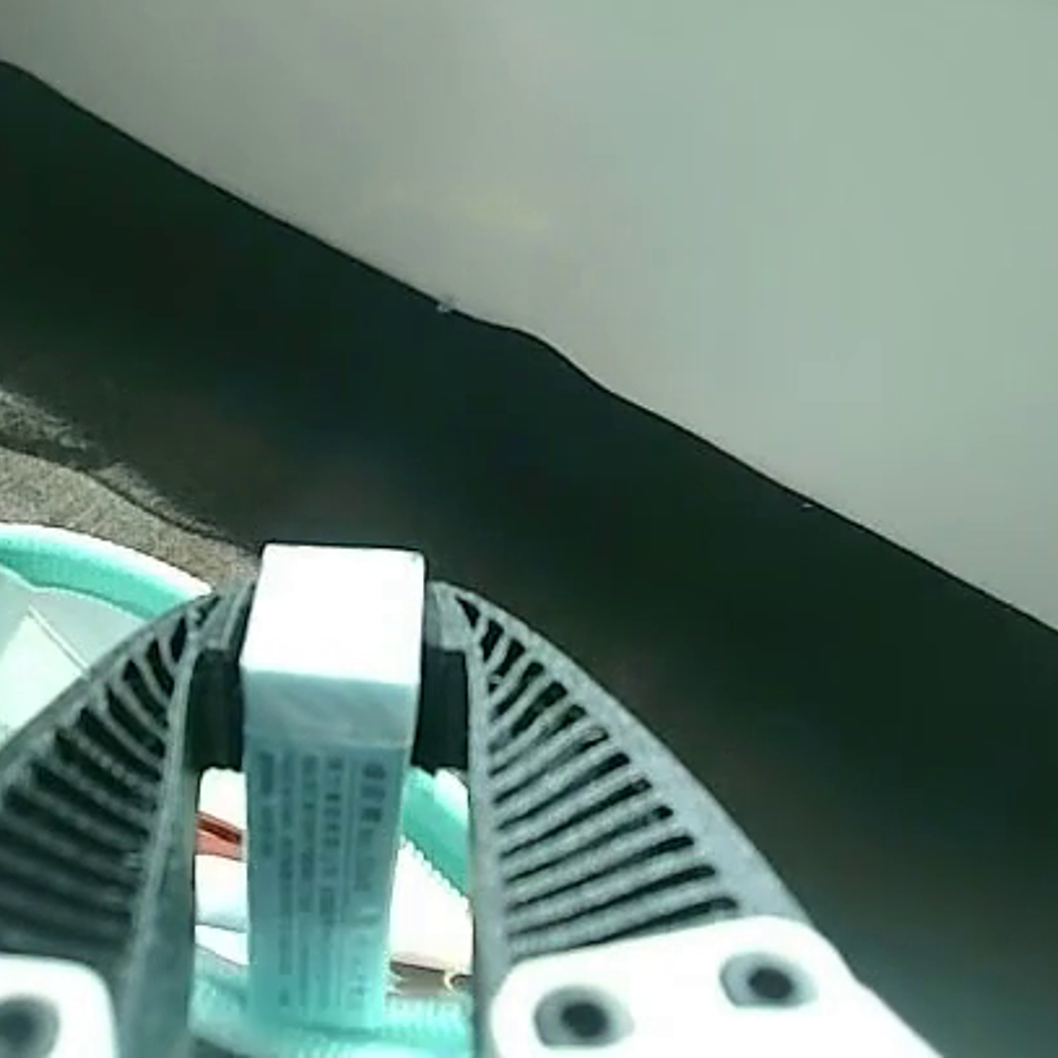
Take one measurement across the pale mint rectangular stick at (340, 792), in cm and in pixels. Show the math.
True size ≈ 1.7 cm
Opposite edges: (245, 788), (400, 795)
Size in the image = √((400 - 245)² + (795 - 788)²) = 155 px
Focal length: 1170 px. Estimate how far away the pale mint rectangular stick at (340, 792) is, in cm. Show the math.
Distance = focal length · true size / size in the image = 1170 · 1.7 / 155 = 12.8 cm
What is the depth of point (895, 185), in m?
0.379
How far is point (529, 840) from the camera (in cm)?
9.3
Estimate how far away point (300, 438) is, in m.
0.458
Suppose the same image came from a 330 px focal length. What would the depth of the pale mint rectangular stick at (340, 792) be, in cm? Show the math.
Distance = focal length · true size / size in the image = 330 · 1.7 / 155 = 3.6 cm
